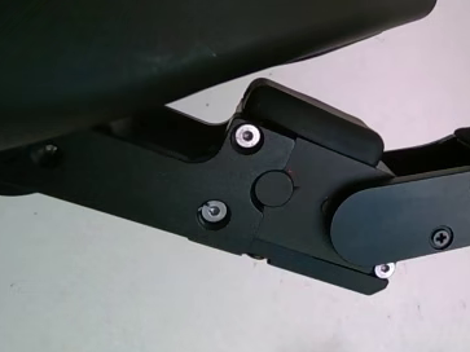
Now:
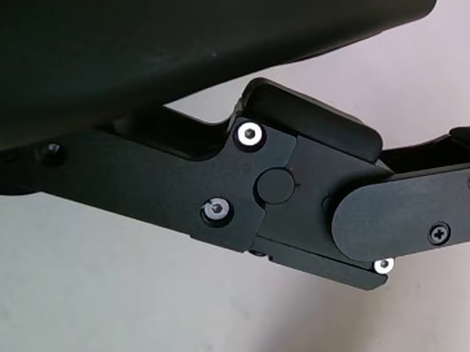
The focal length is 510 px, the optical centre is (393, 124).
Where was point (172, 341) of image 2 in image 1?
out of view
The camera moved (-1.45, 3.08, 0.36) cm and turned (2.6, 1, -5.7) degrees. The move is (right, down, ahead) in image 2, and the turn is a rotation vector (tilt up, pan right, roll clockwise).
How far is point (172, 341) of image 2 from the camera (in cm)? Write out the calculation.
In image 1: out of view, so can't triangulate
Estimated depth ≈ 16.9 cm
